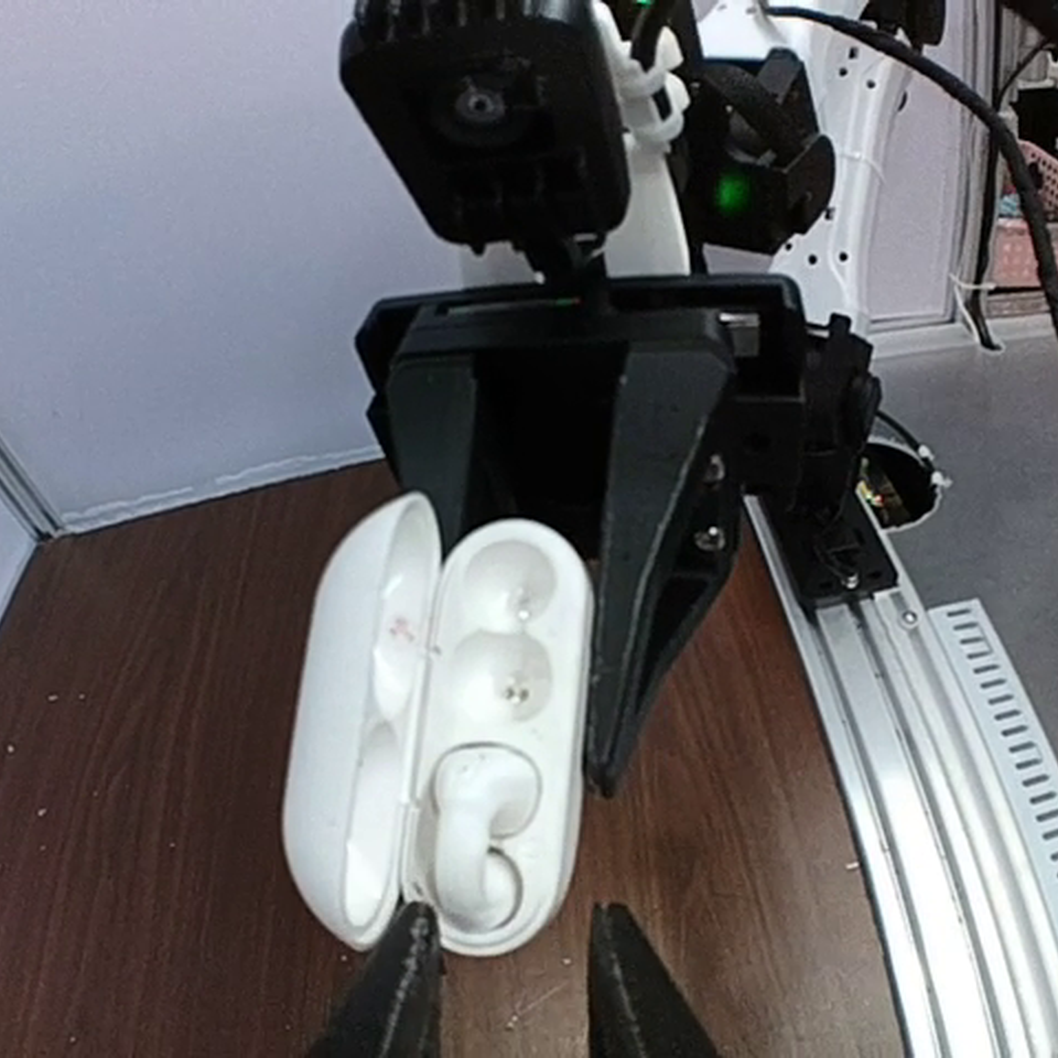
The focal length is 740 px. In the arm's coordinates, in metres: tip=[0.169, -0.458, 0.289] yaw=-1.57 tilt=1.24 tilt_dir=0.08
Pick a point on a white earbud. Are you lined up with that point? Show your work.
White earbud: pixel (483, 783)
Spot straight below the gripper: (515, 936)
Gap right in the picture ≈ -0.002 m
Gap up in the picture ≈ 0.019 m
Picture right, in the arm's axes = (cos(yaw), sin(yaw)) = (cos(-1.57), sin(-1.57)) = (0.001, -1.000)
Picture up, in the arm's axes = (-sin(yaw), cos(yaw)) = (1.000, 0.001)
Move = gap right × picture right + gap up × picture up = -0.002 × (0.001, -1.000) + 0.019 × (1.000, 0.001) = (0.019, 0.002) m
Goal = tip + move = (0.169, -0.458) + (0.019, 0.002) = (0.188, -0.456) m
Length of the move = √(0.019² + 0.002²) = 0.019 m
Lined up (within 0.02 m)? 0.019 < 0.02, so yes
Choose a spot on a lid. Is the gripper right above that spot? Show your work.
Lid: pixel (358, 726)
Spot straight below the gripper: (515, 936)
Gap right in the picture ≈ -0.016 m
Gap up in the picture ≈ 0.022 m
Picture right, in the arm's axes = (cos(yaw), sin(yaw)) = (cos(-1.57), sin(-1.57)) = (0.001, -1.000)
Picture up, in the arm's axes = (-sin(yaw), cos(yaw)) = (1.000, 0.001)
Move = gap right × picture right + gap up × picture up = -0.016 × (0.001, -1.000) + 0.022 × (1.000, 0.001) = (0.022, 0.016) m
Goal = tip + move = (0.169, -0.458) + (0.022, 0.016) = (0.191, -0.442) m
Length of the move = √(0.022² + 0.016²) = 0.027 m
Lined up (within 0.02 m)? 0.027 ≥ 0.02, so no
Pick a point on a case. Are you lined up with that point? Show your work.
Case: pixel (435, 655)
Spot straight below the gripper: (515, 936)
Gap right in the picture ≈ -0.008 m
Gap up in the picture ≈ 0.038 m
Picture right, in the arm's axes = (cos(yaw), sin(yaw)) = (cos(-1.57), sin(-1.57)) = (0.001, -1.000)
Picture up, in the arm's axes = (-sin(yaw), cos(yaw)) = (1.000, 0.001)
Move = gap right × picture right + gap up × picture up = -0.008 × (0.001, -1.000) + 0.038 × (1.000, 0.001) = (0.038, 0.008) m
Goal = tip + move = (0.169, -0.458) + (0.038, 0.008) = (0.207, -0.450) m
Length of the move = √(0.038² + 0.008²) = 0.039 m
Lined up (within 0.02 m)? 0.039 ≥ 0.02, so no
